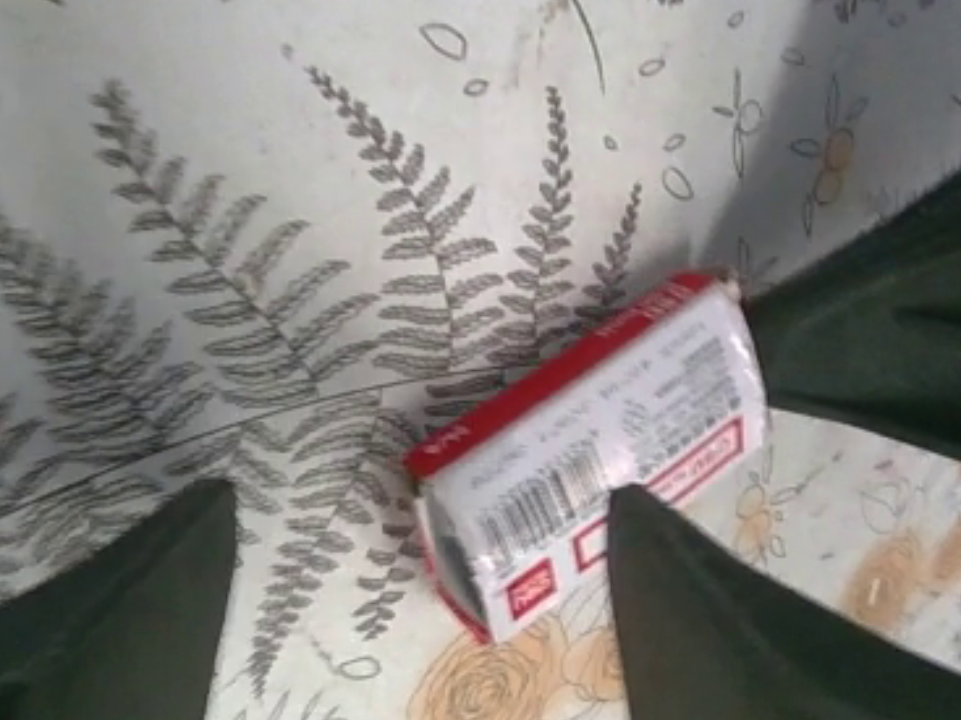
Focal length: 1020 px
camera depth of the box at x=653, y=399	18.0 cm.
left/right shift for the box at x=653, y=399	Right 4.1 cm.
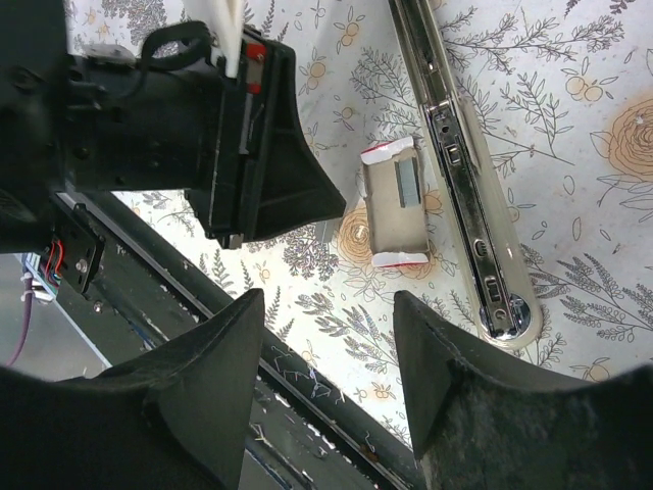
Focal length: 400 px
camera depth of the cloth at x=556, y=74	22.1 cm.
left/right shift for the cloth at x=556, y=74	Right 12.7 cm.
